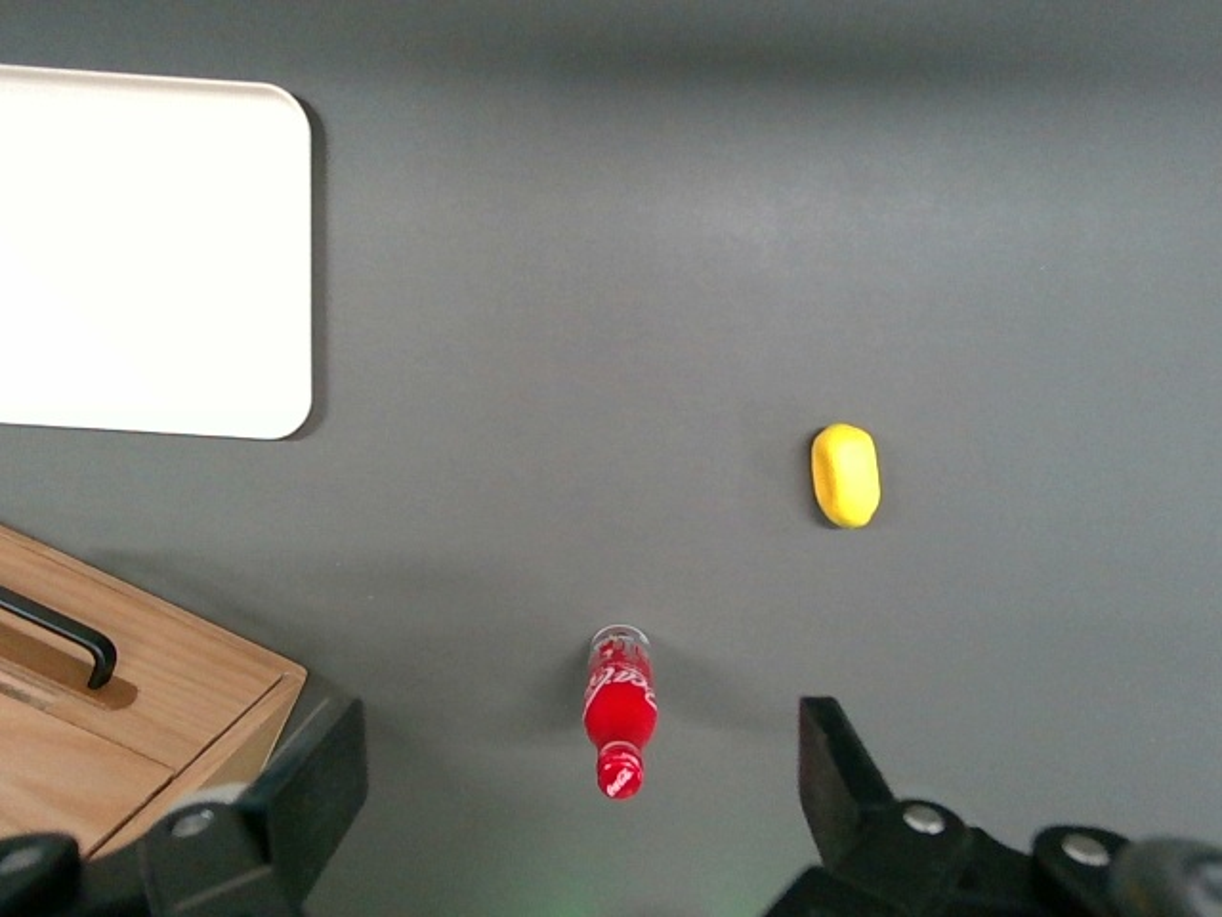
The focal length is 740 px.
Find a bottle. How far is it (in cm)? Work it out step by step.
Position in the image: (621, 705)
Edge pixels: (585, 712), (655, 712)
Apparent size = 655 - 585 = 70 px
Physical size: about 4.7 cm
Distance from the camera = focal length * physical size / apparent size = 740 * 4.7 / 70 = 49.7 cm
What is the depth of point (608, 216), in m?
0.56
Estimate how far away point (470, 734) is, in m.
0.63
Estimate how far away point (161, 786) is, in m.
0.43
